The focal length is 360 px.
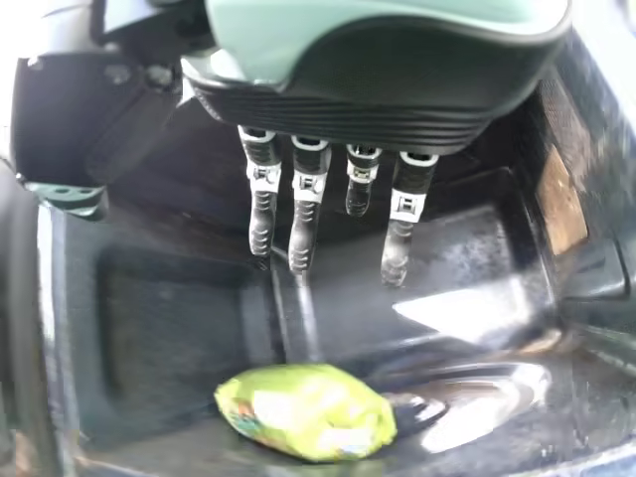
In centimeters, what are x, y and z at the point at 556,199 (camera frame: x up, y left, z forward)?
(1.1, -15.6, 22.3)

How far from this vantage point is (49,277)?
0.659 feet

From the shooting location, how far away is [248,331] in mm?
384

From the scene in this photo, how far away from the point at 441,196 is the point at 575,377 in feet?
0.86

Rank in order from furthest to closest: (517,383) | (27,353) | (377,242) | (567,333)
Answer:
(377,242)
(567,333)
(517,383)
(27,353)

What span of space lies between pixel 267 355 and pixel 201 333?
0.335 ft

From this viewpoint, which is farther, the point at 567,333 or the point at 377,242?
the point at 377,242

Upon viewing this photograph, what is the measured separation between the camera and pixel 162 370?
25.9 centimetres

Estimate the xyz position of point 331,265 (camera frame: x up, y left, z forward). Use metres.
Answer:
(-0.063, 0.001, 0.446)

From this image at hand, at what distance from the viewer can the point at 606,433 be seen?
85 mm

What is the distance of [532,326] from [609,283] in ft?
0.65

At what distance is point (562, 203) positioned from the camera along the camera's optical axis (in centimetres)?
20.8

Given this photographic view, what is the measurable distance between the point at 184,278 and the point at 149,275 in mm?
43

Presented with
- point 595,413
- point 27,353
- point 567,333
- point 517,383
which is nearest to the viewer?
point 595,413

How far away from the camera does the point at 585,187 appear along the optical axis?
15.8 cm

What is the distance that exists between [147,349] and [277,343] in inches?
7.37

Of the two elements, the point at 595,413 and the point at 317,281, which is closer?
the point at 595,413

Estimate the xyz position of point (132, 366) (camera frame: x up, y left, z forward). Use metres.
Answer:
(-0.114, 0.150, 0.233)

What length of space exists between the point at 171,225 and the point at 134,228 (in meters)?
0.04

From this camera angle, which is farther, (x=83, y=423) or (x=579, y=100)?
(x=83, y=423)

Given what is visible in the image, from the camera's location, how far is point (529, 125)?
23.2 centimetres

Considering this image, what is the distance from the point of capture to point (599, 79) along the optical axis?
104 millimetres

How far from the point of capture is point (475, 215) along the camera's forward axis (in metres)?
0.39
